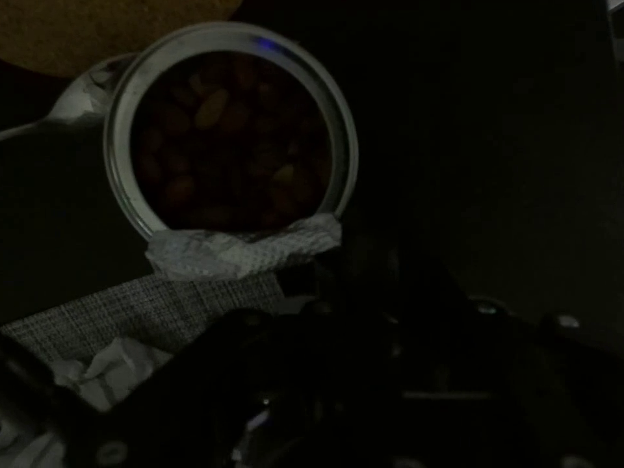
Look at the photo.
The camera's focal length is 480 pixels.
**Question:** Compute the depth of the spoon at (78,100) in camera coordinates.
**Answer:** 19.3 centimeters

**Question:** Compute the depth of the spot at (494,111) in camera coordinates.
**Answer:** 21.2 centimeters

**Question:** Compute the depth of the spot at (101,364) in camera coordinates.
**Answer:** 25.2 centimeters

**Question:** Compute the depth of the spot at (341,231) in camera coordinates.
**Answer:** 16.5 centimeters

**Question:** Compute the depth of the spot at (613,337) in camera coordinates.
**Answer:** 11.8 centimeters

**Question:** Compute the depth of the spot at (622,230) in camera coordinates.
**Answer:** 23.0 centimeters

